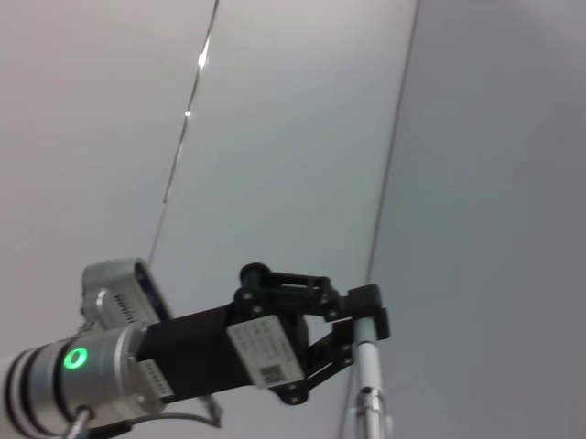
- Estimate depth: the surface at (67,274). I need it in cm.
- 75.2 centimetres.
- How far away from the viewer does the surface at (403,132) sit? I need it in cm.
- 96.0 centimetres.
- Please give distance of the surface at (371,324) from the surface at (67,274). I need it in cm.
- 57.0 centimetres.
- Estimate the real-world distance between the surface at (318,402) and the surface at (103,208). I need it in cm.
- 43.8 centimetres.
